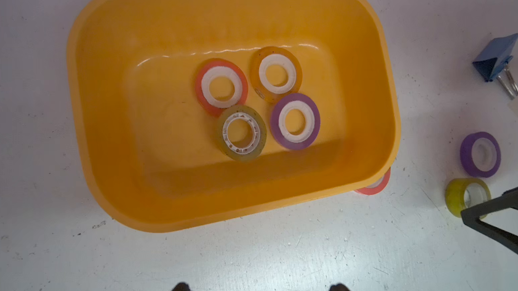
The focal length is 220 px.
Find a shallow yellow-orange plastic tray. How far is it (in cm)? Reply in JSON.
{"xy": [162, 180], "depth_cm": 21.6}
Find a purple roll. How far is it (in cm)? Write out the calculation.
Position in the image: (294, 101)
Endpoints: (285, 147), (305, 95)
Apparent size = √((305 - 285)² + (147 - 95)²) = 56 px
Physical size ≈ 5.4 cm
Depth = focal length × physical size / apparent size = 220 × 5.4 / 56 = 21.2 cm
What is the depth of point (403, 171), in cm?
26.5
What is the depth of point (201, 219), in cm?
16.2
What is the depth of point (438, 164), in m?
0.275
